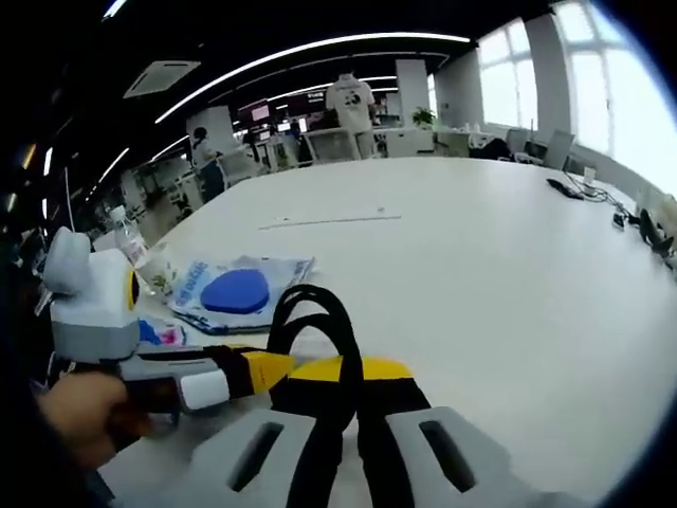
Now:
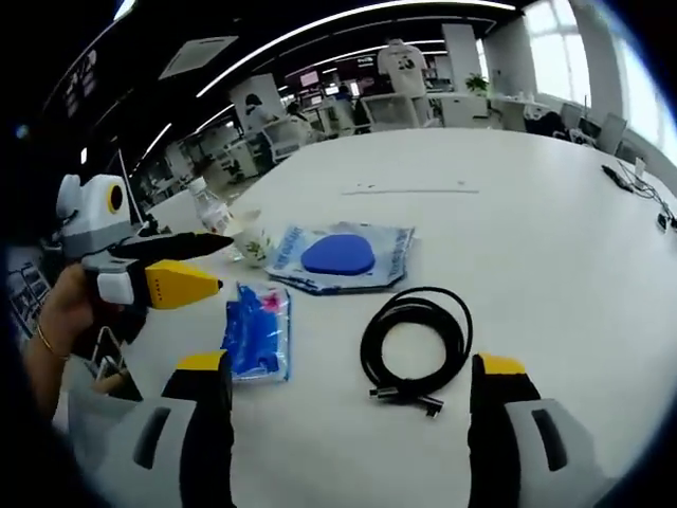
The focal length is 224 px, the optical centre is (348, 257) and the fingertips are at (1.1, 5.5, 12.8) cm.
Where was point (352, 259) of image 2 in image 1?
[246, 296]
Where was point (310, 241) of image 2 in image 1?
[212, 277]
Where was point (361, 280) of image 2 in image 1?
[249, 320]
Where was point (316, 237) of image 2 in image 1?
[218, 272]
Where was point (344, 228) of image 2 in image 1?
[245, 262]
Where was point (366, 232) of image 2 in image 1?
[266, 266]
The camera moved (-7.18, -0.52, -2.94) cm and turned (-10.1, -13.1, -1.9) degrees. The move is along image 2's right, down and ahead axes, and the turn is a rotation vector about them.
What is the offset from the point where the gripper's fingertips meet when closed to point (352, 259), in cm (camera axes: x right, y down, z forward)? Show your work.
Same point in image 1: (246, 296)
Lens distortion: too large to triangulate
Depth by eye ~ 30.6 cm
Right of the camera = (x - centre x) * depth / focal length = (352 - 348) * 30.6 / 224 = 0.5 cm
Down from the camera = (y - centre y) * depth / focal length = (259 - 257) * 30.6 / 224 = 0.3 cm
Offset = (right, down, depth) - fingertips = (0.5, 0.3, 30.6) - (1.1, 5.5, 12.8) = (-0.6, -5.2, 17.8) cm
Would closing now pinch that exact spot? no
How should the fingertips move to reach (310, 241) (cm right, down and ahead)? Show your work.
Same point in image 1: (212, 277)
Lens distortion: too large to triangulate
Depth by eye ~ 36.2 cm
Right of the camera ~ -6.3 cm
Down from the camera ~ -2.6 cm
Offset = (right, down, depth) - fingertips = (-6.3, -2.6, 36.2) - (1.1, 5.5, 12.8) = (-7.4, -8.1, 23.4) cm
Would closing now pinch that exact spot? no
